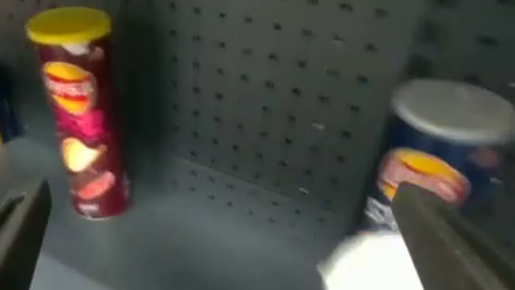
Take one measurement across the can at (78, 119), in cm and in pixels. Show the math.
True size ≈ 20.5 cm
Edge pixels: (66, 7), (90, 218)
Size in the image = √((90 − 66)² + (218 − 7)²) = 212 px
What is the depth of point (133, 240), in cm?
48.0
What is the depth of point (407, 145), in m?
0.287
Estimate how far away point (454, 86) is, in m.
0.309
